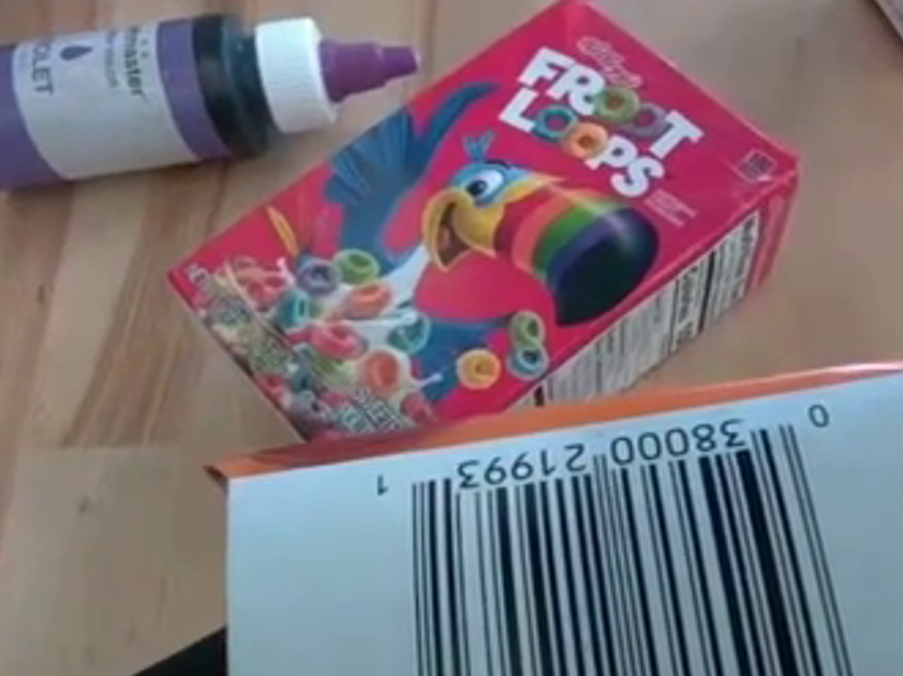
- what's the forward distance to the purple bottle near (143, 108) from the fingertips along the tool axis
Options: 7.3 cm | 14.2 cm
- 14.2 cm
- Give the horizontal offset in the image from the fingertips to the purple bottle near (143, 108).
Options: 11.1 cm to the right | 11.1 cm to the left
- 11.1 cm to the left
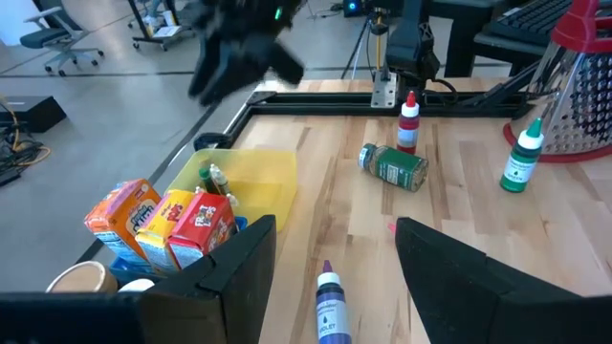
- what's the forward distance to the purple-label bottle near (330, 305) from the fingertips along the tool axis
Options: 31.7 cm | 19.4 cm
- 19.4 cm
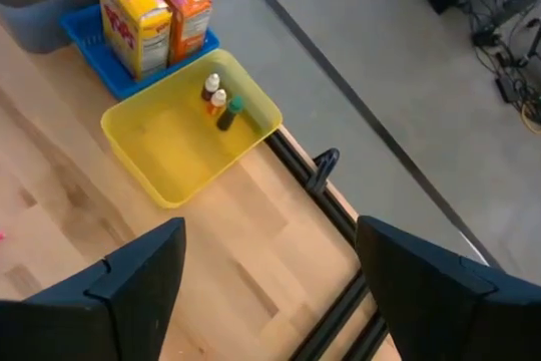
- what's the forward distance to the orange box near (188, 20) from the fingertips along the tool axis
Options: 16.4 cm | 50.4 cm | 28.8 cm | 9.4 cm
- 28.8 cm
